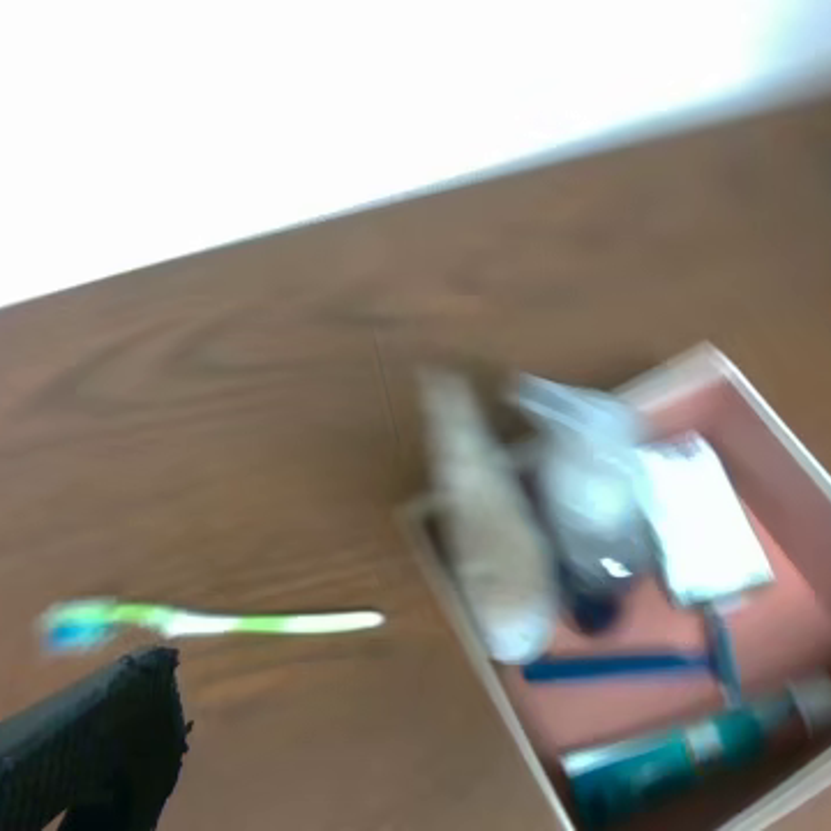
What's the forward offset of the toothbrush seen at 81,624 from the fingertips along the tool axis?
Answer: 26.1 cm
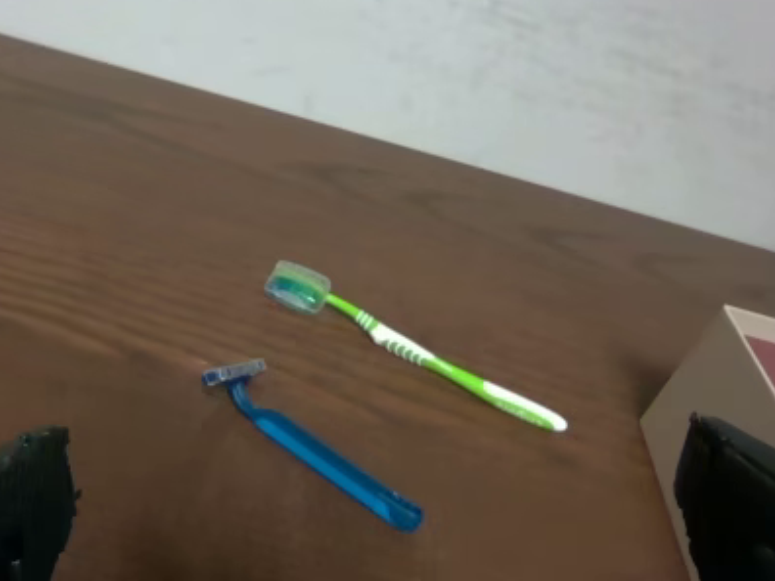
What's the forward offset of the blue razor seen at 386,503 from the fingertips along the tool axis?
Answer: 12.5 cm
